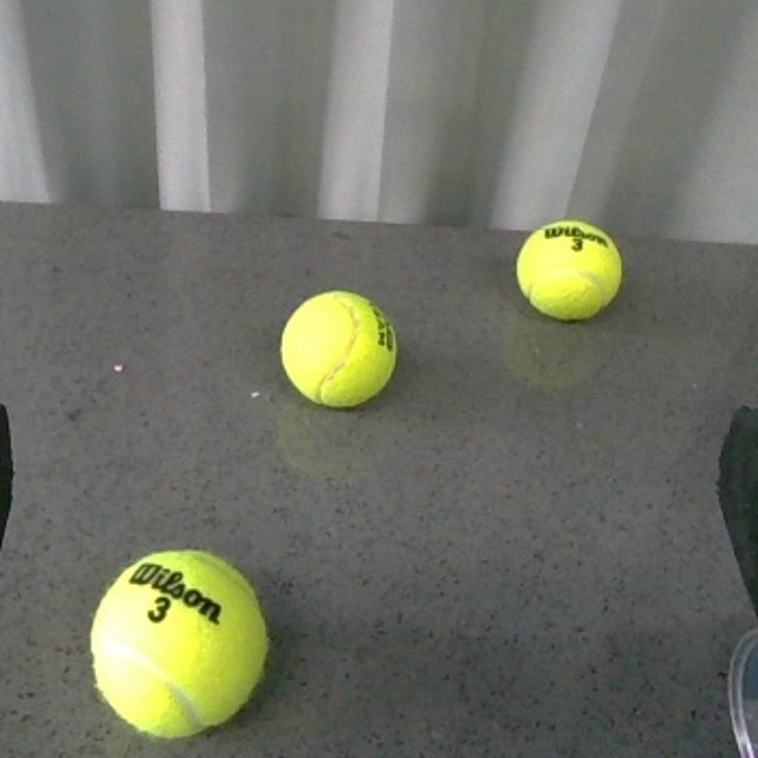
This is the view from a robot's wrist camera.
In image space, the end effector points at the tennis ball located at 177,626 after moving down.
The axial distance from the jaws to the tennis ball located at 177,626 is five inches.
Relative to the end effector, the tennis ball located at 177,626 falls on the left.
